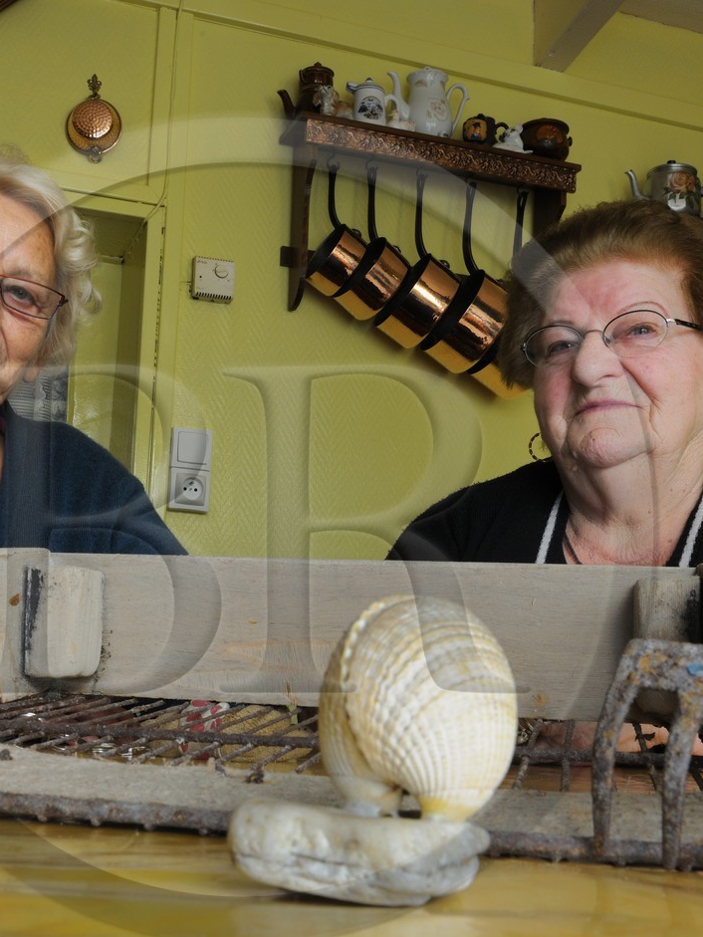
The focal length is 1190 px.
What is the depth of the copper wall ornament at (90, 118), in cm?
224.1
